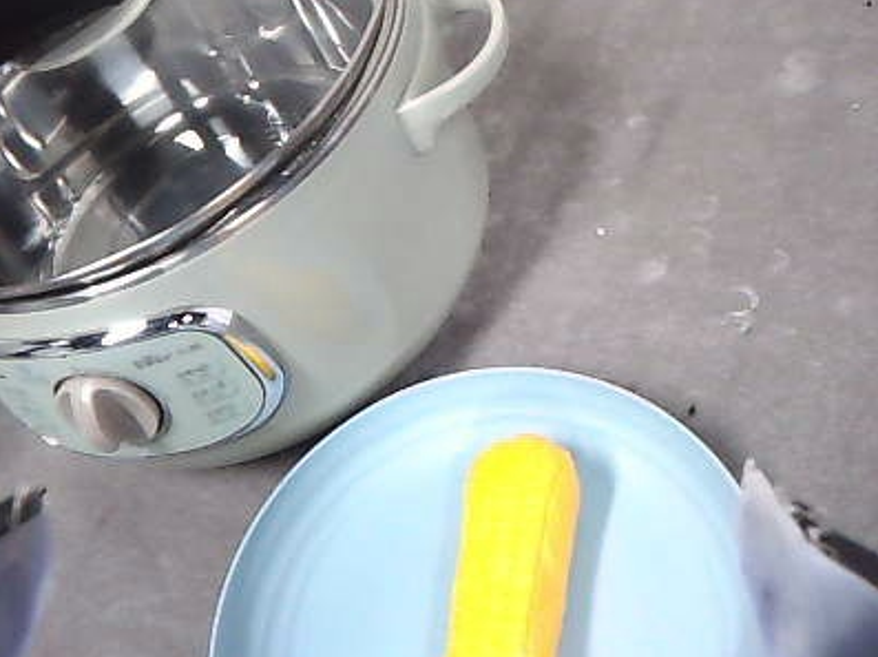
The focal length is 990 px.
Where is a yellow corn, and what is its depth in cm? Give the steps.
Position in the image: (525, 492)
Edges: (452, 624), (557, 638)
Apparent size = sqrt((557 - 452)^2 + (638 - 624)^2) = 106 px
Actual size: about 3.6 cm
Depth = focal length * actual size / apparent size = 990 * 3.6 / 106 = 33.6 cm
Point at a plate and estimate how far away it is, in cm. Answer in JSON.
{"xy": [332, 609], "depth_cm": 38.2}
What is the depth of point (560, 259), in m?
0.46
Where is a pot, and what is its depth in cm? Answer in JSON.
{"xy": [195, 222], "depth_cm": 33.6}
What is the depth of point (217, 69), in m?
0.50
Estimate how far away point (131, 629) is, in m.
0.41
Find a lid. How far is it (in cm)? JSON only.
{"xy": [71, 167], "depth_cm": 49.2}
